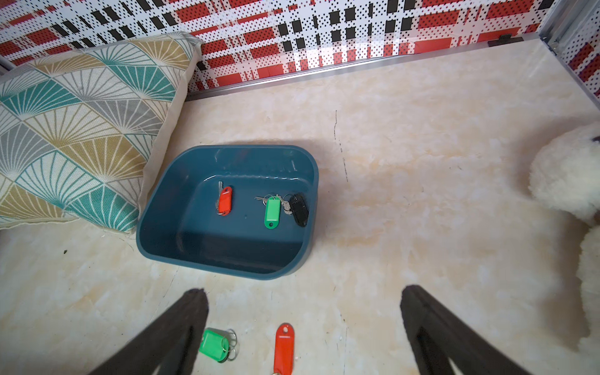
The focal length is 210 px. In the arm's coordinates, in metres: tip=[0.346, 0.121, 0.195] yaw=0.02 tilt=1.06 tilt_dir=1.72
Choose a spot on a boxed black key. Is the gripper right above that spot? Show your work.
Boxed black key: pixel (298, 209)
Spot straight below the gripper: (337, 321)
Gap right in the picture ≈ -0.045 m
Gap up in the picture ≈ 0.132 m
Picture right, in the arm's axes = (cos(yaw), sin(yaw)) = (cos(0.02), sin(0.02)) = (1.000, 0.020)
Picture up, in the arm's axes = (-sin(yaw), cos(yaw)) = (-0.020, 1.000)
Move = gap right · picture right + gap up · picture up = -0.045 · (1.000, 0.020) + 0.132 · (-0.020, 1.000) = (-0.048, 0.131) m
New position = tip + move = (0.346, 0.121) + (-0.048, 0.131) = (0.298, 0.252) m
Length of the move = √((-0.048)² + 0.131²) = 0.140 m
Lined up (within 0.02 m)? 0.140 ≥ 0.02, so no
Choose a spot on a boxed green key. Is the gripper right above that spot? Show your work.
Boxed green key: pixel (272, 212)
Spot straight below the gripper: (337, 321)
Gap right in the picture ≈ -0.087 m
Gap up in the picture ≈ 0.132 m
Picture right, in the arm's axes = (cos(yaw), sin(yaw)) = (cos(0.02), sin(0.02)) = (1.000, 0.020)
Picture up, in the arm's axes = (-sin(yaw), cos(yaw)) = (-0.020, 1.000)
Move = gap right · picture right + gap up · picture up = -0.087 · (1.000, 0.020) + 0.132 · (-0.020, 1.000) = (-0.090, 0.130) m
New position = tip + move = (0.346, 0.121) + (-0.090, 0.130) = (0.256, 0.251) m
Length of the move = √((-0.090)² + 0.130²) = 0.158 m
Lined up (within 0.02 m)? 0.158 ≥ 0.02, so no
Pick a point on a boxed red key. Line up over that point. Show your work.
Boxed red key: pixel (225, 200)
Spot straight below the gripper: (337, 321)
Gap right in the picture ≈ -0.170 m
Gap up in the picture ≈ 0.157 m
Picture right, in the arm's axes = (cos(yaw), sin(yaw)) = (cos(0.02), sin(0.02)) = (1.000, 0.020)
Picture up, in the arm's axes = (-sin(yaw), cos(yaw)) = (-0.020, 1.000)
Move = gap right · picture right + gap up · picture up = -0.170 · (1.000, 0.020) + 0.157 · (-0.020, 1.000) = (-0.173, 0.154) m
New position = tip + move = (0.346, 0.121) + (-0.173, 0.154) = (0.173, 0.275) m
Length of the move = √((-0.173)² + 0.154²) = 0.232 m
Already lined up (within 0.02 m)? 0.232 ≥ 0.02, so no
